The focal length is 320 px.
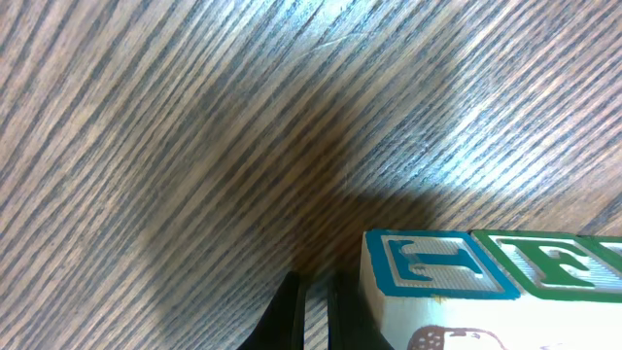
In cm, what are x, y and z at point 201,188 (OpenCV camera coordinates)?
(-3.2, 0.3, 9.0)

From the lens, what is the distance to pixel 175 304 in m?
0.103

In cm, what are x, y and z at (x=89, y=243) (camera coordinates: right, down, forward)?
(-6.9, 2.1, 9.7)

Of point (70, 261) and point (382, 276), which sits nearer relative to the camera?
point (382, 276)

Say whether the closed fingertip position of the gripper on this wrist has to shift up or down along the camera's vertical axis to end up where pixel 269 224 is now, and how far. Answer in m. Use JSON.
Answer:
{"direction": "up", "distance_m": 0.020}

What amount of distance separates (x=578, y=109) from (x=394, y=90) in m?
0.047

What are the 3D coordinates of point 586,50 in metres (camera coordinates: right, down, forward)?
(0.065, -0.030, 0.074)

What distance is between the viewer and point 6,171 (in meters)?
0.091

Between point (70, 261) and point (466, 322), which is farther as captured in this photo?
point (70, 261)

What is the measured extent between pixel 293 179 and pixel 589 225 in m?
0.084

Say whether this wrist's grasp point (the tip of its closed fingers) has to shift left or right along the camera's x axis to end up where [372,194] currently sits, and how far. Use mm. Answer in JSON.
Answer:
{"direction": "right", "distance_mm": 18}

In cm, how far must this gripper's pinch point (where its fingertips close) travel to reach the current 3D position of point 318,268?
0.6

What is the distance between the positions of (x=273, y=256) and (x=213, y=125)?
0.137 ft

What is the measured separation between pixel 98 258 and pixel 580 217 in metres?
0.143

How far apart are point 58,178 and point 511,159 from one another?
12.7 cm

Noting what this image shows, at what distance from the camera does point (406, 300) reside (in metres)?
0.062

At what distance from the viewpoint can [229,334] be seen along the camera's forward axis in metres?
0.105

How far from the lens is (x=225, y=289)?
0.327 feet

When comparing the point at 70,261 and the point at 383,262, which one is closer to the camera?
the point at 383,262

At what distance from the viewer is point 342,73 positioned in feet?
0.258

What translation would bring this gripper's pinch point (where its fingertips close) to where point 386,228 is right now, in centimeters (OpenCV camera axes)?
(2.2, -1.8, -0.4)

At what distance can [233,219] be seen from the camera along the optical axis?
9.2 cm

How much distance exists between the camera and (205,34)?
0.253 feet

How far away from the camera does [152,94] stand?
0.270ft

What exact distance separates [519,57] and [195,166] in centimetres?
8.7
